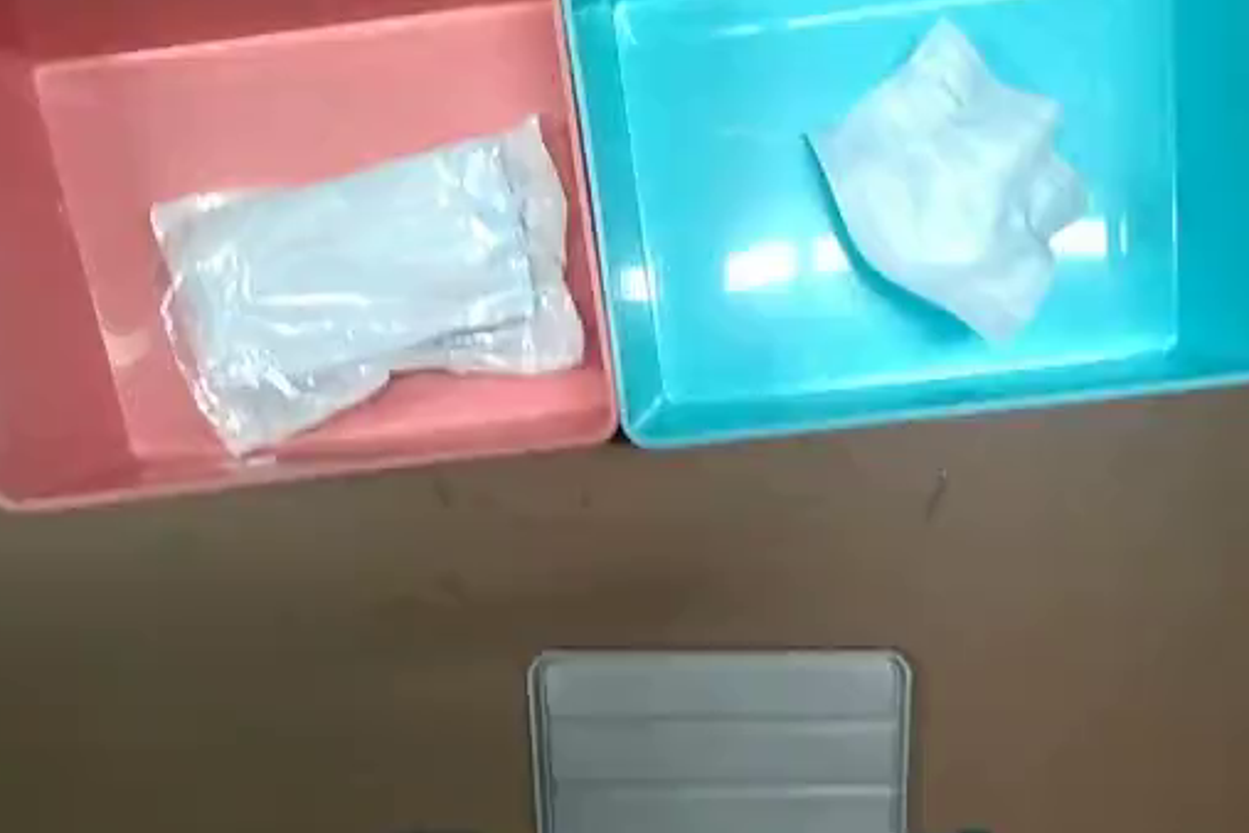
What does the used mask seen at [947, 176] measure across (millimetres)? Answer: roughly 134 mm
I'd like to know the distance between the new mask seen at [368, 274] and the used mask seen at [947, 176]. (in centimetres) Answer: roughly 32.0 cm
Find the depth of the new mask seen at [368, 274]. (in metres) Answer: roughly 0.520 m
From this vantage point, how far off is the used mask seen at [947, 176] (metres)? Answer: roughly 0.510 m
